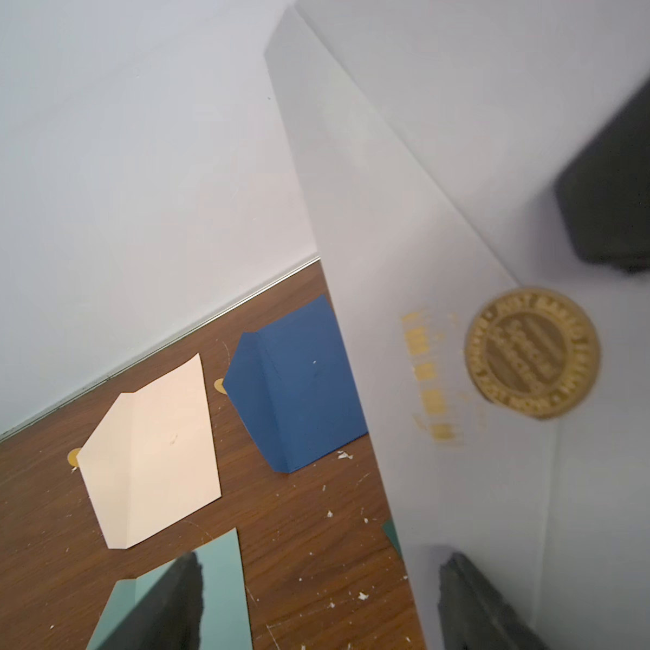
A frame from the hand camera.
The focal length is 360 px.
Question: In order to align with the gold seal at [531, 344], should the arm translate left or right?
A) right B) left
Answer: A

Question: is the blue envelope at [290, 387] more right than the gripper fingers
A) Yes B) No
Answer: B

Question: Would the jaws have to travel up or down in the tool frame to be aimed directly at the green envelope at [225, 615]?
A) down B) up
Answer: A

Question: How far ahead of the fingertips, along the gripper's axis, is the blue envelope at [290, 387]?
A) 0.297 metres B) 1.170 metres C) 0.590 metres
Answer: A

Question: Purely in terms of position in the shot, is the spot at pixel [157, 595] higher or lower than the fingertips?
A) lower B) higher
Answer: A

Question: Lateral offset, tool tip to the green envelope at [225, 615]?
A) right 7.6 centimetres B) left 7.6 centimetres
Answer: B

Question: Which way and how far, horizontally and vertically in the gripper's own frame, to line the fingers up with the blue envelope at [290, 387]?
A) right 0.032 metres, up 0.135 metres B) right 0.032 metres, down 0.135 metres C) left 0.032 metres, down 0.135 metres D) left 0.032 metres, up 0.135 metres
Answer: C

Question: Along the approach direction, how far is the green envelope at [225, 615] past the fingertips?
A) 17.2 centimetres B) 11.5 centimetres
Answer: B

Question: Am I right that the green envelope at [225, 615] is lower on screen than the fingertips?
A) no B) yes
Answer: B

